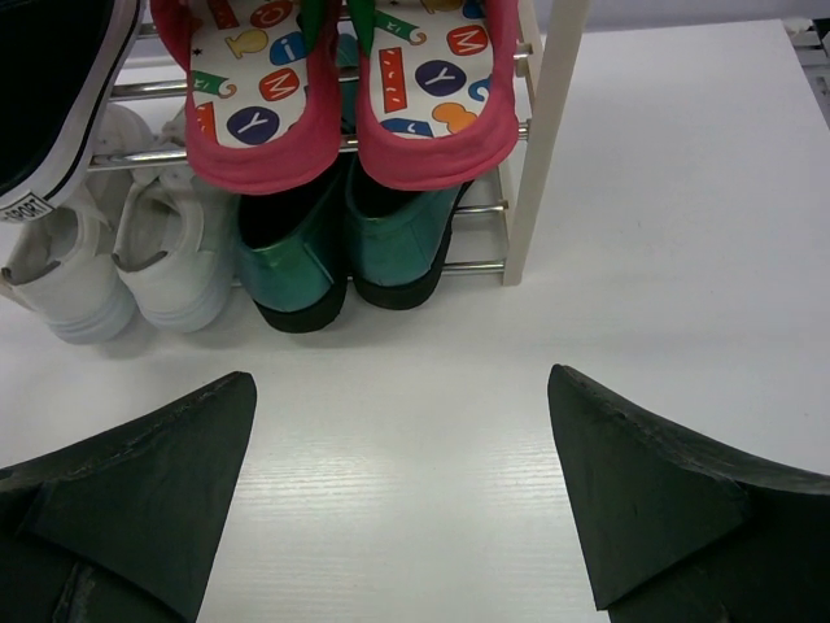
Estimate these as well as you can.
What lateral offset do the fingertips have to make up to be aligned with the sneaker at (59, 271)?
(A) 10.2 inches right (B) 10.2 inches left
(B)
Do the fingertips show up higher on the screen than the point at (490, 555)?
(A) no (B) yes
(B)
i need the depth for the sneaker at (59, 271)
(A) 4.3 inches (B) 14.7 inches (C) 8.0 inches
(B)
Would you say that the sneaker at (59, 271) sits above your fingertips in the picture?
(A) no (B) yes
(B)
